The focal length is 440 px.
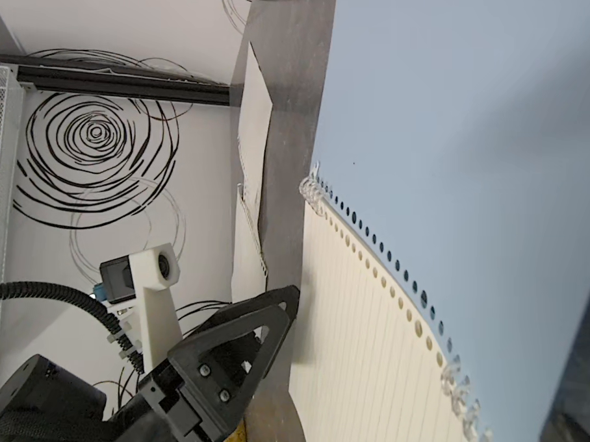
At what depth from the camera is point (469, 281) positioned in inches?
6.13

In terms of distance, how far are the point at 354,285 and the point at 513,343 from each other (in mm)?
130

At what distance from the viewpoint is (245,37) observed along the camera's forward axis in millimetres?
697

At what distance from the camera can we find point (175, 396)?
325mm

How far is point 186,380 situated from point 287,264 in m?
0.146

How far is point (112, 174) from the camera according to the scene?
0.875m

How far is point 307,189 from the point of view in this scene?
14.24 inches

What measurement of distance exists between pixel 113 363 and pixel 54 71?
1.653ft

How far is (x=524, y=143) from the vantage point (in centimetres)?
12.5

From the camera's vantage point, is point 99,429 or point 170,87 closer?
point 99,429

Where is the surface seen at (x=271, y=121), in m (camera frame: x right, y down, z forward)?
(-0.024, -0.107, 0.502)

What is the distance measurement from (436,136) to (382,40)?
0.075m

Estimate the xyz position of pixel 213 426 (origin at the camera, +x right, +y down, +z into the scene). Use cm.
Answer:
(-5.1, 12.5, 30.9)

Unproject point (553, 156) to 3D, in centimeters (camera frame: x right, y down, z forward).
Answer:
(7.5, -1.7, 11.6)

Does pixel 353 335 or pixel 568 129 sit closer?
pixel 568 129

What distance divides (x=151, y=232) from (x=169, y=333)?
0.542 m

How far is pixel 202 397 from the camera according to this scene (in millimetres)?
310

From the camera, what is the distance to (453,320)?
0.167m

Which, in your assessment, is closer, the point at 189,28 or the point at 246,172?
the point at 246,172

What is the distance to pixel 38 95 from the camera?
0.872 m

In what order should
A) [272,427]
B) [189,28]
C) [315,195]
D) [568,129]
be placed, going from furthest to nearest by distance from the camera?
[189,28]
[272,427]
[315,195]
[568,129]

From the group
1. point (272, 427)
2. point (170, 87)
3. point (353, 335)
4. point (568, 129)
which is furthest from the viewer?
point (170, 87)

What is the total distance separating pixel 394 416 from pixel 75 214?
2.544 feet
